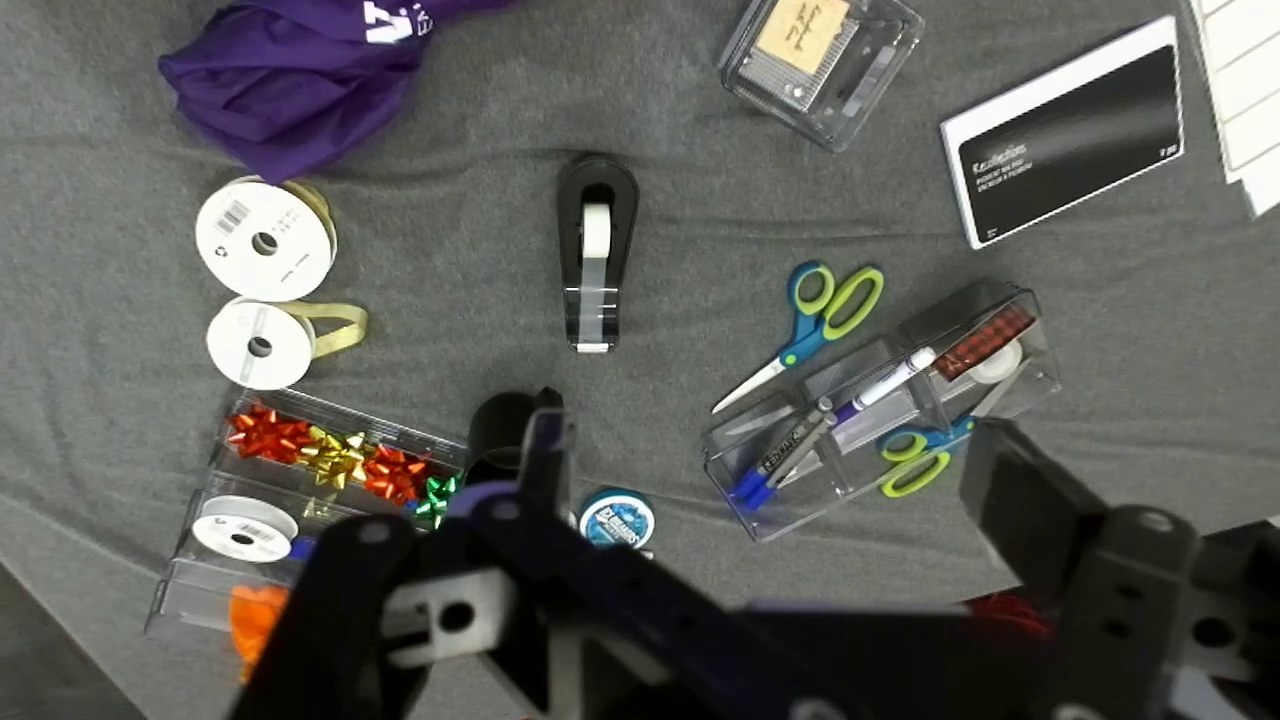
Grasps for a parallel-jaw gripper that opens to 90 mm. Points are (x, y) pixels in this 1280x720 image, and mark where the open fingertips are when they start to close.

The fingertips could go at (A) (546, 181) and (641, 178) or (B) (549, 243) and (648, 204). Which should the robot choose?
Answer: B

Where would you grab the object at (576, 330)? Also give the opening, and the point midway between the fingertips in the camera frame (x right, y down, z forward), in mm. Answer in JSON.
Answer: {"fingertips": [[547, 247], [638, 247]], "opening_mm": 76, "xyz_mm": [-40, -97, 613]}

